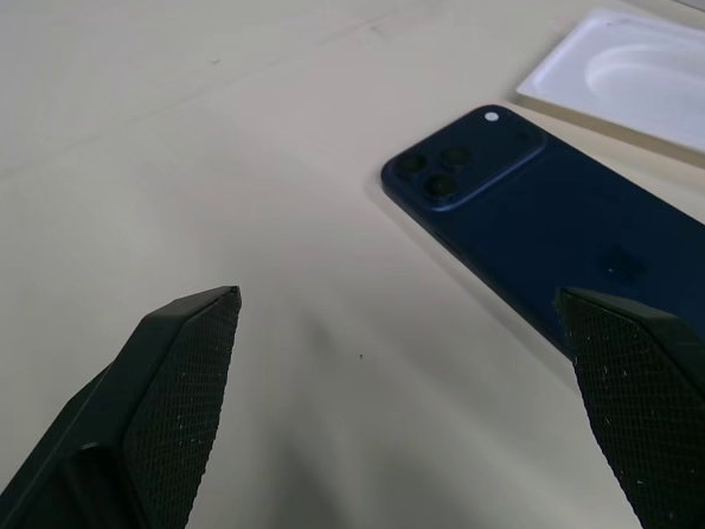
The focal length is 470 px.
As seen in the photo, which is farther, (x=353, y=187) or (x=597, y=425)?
(x=353, y=187)

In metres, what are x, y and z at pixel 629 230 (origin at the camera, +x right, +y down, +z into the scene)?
(0.104, -0.013, 0.173)

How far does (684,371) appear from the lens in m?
0.063

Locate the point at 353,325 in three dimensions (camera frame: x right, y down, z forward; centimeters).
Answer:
(0.0, 2.2, 17.0)

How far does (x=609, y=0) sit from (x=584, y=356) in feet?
0.917

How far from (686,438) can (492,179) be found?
144 mm

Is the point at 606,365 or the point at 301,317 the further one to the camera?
the point at 301,317

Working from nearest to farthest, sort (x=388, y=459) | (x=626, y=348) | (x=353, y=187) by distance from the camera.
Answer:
1. (x=626, y=348)
2. (x=388, y=459)
3. (x=353, y=187)

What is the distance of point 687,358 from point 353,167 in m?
0.175

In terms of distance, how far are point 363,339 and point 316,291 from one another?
29 mm

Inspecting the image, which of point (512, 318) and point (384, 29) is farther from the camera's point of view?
point (384, 29)

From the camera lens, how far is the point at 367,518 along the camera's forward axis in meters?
0.128

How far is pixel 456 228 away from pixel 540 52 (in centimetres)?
14.2

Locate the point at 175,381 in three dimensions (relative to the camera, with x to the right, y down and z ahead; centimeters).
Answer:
(-2.6, 1.7, 6.9)

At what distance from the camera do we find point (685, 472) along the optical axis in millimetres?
62

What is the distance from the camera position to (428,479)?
0.129 meters

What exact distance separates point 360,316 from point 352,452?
50 millimetres

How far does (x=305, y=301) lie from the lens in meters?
0.179

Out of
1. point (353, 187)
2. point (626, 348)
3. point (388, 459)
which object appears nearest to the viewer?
point (626, 348)

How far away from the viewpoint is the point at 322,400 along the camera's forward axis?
15.1 centimetres

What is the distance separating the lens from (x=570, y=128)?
0.706ft

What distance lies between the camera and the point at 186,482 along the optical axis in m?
0.072

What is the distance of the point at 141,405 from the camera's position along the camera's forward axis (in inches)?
2.38
